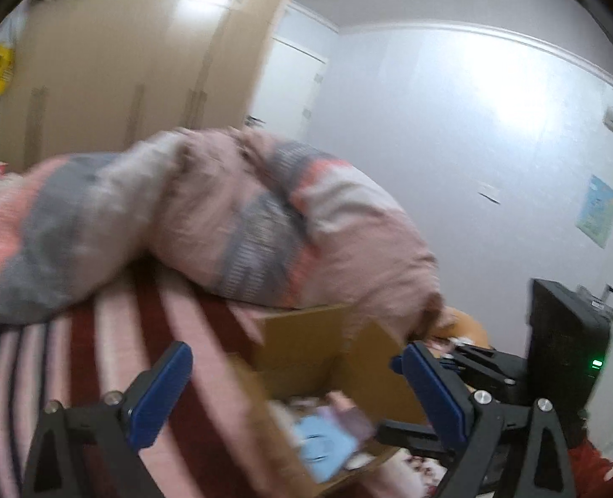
Is the spot at [365, 137] farther from the camera than the spot at [318, 143], or is it the other way around?
the spot at [318, 143]

quick q: the spot at [131, 119] farther from cam than the spot at [176, 210]?
yes

Camera-to-spot at [270, 360] range? A rough figure will do.
0.3 m

Please compute the straight-line distance between the spot at [365, 137] and the spot at [270, 360]. A rough figure will do.
2.4 m

What is the direct line distance between the spot at [131, 119] and the spot at [391, 66]? A rough figure will do.
2.3 m

Which is the more distant of the spot at [417, 382] and the spot at [391, 66]?
the spot at [391, 66]

Can you measure the spot at [318, 143] to the spot at [176, 210]? A rough figure will do.
2.5 m

